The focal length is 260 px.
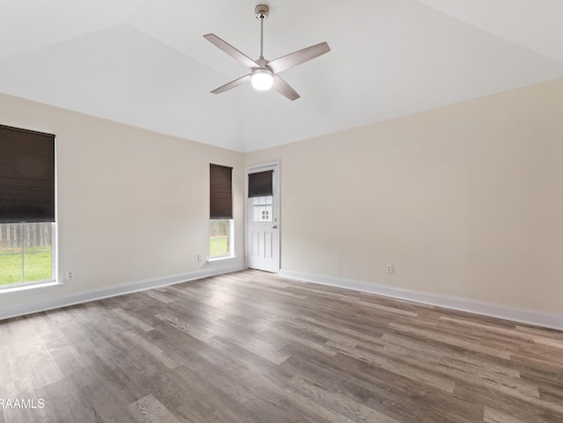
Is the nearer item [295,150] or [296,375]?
[296,375]

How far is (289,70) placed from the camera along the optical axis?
359 centimetres

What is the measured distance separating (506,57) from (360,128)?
5.92 ft

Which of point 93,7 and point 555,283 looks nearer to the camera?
point 93,7

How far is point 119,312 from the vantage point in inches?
125

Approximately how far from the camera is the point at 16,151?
3.03m

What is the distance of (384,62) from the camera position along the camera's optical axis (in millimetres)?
3213

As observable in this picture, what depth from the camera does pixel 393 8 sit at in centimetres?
262

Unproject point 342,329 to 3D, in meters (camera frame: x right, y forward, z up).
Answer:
(0.66, 2.78, -1.27)

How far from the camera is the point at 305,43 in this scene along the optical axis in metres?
3.12

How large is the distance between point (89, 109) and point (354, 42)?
144 inches

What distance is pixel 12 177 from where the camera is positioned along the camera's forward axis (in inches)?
118

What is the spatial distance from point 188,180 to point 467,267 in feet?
15.1

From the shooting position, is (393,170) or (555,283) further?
(393,170)

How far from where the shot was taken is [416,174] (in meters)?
3.71

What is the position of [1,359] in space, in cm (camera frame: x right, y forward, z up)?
(-240, 211, -126)

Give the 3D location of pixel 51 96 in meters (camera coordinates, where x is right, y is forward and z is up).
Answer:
(-2.95, 3.19, 1.47)

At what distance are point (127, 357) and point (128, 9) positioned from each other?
10.7 ft

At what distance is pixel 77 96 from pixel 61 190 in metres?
1.27

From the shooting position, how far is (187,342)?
2454 mm

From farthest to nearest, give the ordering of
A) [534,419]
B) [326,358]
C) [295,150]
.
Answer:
[295,150], [326,358], [534,419]

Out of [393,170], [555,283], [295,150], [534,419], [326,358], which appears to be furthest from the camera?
[295,150]

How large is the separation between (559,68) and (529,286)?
7.78ft
